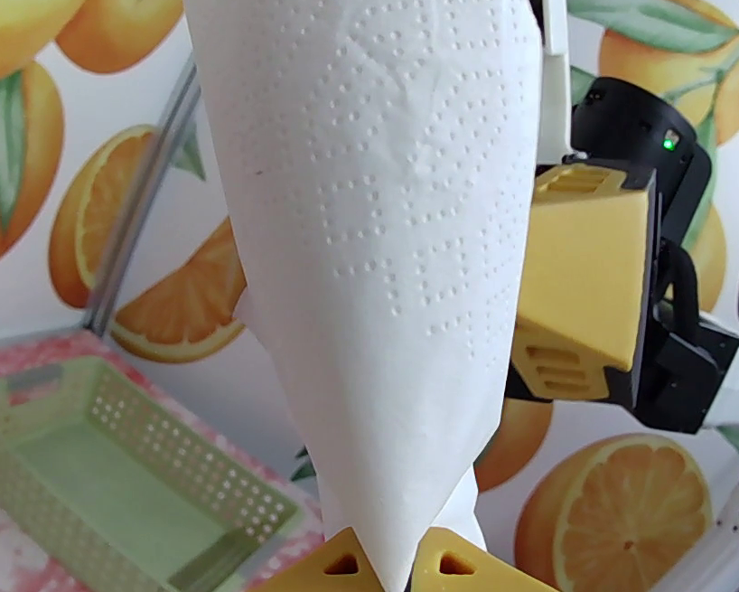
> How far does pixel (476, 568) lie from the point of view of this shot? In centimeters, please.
The estimated depth of pixel (476, 568) from the camera is 7.8 centimeters.
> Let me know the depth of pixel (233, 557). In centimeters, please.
Pixel (233, 557) is at a depth of 56.9 centimeters.
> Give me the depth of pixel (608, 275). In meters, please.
The estimated depth of pixel (608, 275) from the camera is 0.111 meters.
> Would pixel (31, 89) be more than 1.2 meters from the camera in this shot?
No.
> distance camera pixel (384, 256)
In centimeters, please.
The camera sees pixel (384, 256) at a depth of 6.5 centimeters.
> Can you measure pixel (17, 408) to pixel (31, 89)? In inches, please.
The distance separating pixel (17, 408) and pixel (31, 89) is roughly 13.3 inches.
